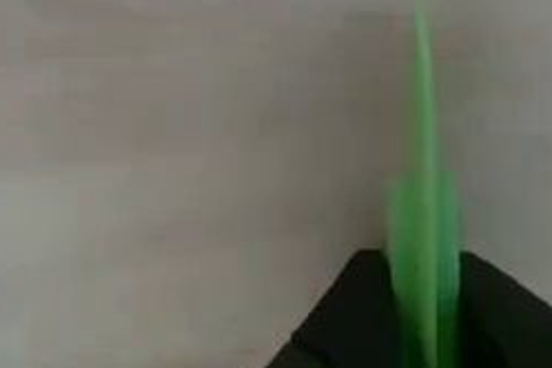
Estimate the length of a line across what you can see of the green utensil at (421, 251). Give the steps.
True span ≈ 1.0 cm
Edge pixels: (386, 251), (457, 251)
Apparent span = 457 - 386 = 71 px
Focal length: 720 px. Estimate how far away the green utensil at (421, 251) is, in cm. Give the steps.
Depth = focal length × true span / apparent span = 720 × 1.0 / 71 = 10.1 cm
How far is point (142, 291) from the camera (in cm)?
11.1
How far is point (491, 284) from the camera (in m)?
0.091
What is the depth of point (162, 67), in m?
0.105
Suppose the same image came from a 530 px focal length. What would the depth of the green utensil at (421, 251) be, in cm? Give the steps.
Depth = focal length × true span / apparent span = 530 × 1.0 / 71 = 7.5 cm
